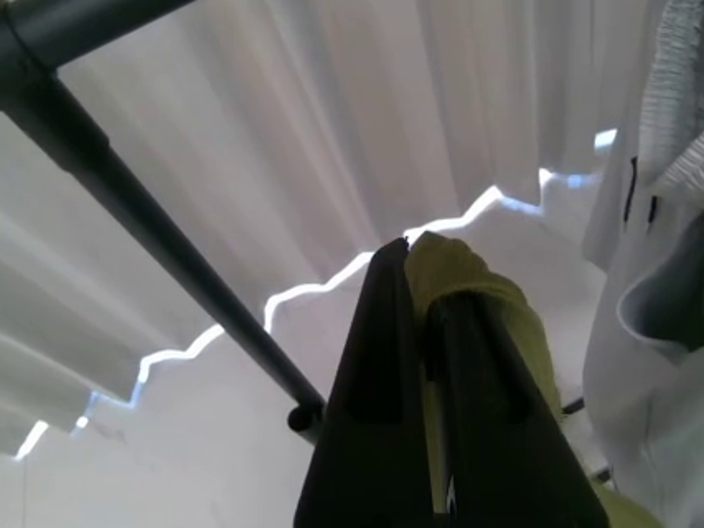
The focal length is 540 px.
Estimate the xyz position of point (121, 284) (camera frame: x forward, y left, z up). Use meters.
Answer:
(1.236, 0.522, -0.047)

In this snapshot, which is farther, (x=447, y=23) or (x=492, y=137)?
(x=492, y=137)

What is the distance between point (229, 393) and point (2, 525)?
0.664 meters

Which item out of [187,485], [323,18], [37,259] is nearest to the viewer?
[323,18]

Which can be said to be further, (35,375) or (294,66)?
(35,375)

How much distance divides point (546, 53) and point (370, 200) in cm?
51.2

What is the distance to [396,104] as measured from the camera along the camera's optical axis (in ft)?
3.753

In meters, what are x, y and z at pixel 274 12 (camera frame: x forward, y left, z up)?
(0.895, 0.126, 0.416)

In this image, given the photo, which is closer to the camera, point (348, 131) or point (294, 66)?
point (294, 66)

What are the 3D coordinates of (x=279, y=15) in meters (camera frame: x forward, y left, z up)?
(0.904, 0.119, 0.415)

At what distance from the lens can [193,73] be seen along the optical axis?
3.046 ft

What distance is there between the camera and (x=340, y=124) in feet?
3.694

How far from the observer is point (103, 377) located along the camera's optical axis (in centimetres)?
140.7

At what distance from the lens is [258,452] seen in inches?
50.95

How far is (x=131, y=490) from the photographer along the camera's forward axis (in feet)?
4.373

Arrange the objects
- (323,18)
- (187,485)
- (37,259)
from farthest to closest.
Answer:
1. (187,485)
2. (37,259)
3. (323,18)

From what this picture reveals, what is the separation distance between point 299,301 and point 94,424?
0.647m

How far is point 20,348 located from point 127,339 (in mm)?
251

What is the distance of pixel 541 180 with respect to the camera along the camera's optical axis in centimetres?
147.3

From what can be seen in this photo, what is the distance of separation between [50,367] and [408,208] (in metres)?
0.967

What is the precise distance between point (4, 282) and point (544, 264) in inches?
48.17

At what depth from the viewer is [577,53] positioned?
1.163m

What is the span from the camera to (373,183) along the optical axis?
4.251ft
